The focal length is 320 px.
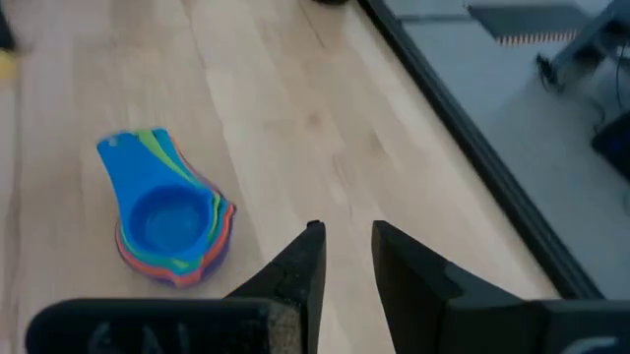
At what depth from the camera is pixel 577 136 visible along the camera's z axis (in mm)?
2034

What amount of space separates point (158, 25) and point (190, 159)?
0.773 feet

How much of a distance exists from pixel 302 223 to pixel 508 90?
233.6 cm

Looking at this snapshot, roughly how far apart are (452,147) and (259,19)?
35.2 cm

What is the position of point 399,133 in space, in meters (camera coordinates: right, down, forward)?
(0.112, -0.062, 0.429)

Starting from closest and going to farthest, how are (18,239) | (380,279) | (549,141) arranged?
(380,279) → (18,239) → (549,141)

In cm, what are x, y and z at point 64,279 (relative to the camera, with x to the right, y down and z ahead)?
(-20.4, 8.1, 25.5)

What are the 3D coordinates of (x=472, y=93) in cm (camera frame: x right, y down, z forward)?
(101.4, -55.4, 204.7)

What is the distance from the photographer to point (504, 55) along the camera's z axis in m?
2.389

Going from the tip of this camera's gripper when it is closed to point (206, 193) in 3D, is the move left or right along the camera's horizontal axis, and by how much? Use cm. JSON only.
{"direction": "left", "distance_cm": 9.7}

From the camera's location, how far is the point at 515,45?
8.224 ft

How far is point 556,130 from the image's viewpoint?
2.017m

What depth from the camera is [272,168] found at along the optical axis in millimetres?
355

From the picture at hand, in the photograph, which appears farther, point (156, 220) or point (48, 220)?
point (48, 220)

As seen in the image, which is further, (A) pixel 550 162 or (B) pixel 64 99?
(A) pixel 550 162

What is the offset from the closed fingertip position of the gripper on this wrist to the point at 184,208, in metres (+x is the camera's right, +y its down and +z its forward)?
(-0.113, 0.005, 0.138)

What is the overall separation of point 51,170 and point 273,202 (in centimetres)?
21.2

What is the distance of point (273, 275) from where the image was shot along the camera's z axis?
0.066 metres

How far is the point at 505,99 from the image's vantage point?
6.823 ft

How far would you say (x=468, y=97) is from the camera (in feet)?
6.593

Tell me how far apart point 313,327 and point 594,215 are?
220.7cm

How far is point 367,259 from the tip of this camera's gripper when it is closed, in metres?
0.227

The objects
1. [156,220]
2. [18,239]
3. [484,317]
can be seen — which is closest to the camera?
[484,317]

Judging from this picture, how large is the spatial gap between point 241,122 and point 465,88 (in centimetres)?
205.8

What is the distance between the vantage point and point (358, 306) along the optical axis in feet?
0.971

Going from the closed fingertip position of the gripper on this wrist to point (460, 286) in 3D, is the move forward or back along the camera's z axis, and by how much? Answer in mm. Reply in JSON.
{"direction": "back", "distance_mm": 48}
